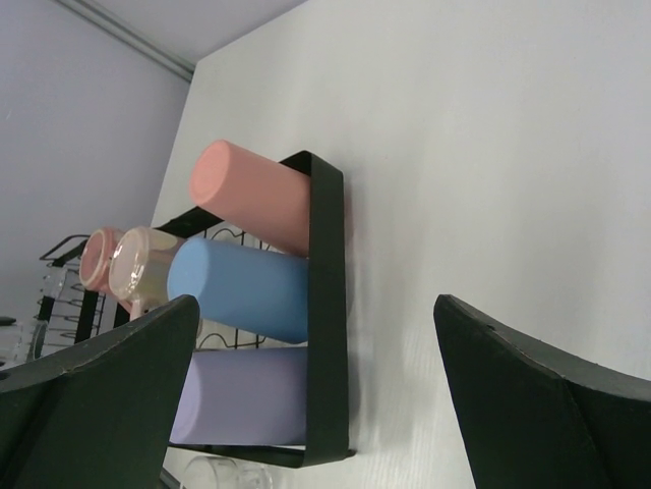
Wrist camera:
The real-world length of the pale pink cup at 247,188 comes to approximately 11 centimeters.
The estimated width of the pale pink cup at 247,188 is 7 centimeters.
A straight line from the mug at 249,289 to the pale pink cup at 247,188 would be 8 centimeters long.
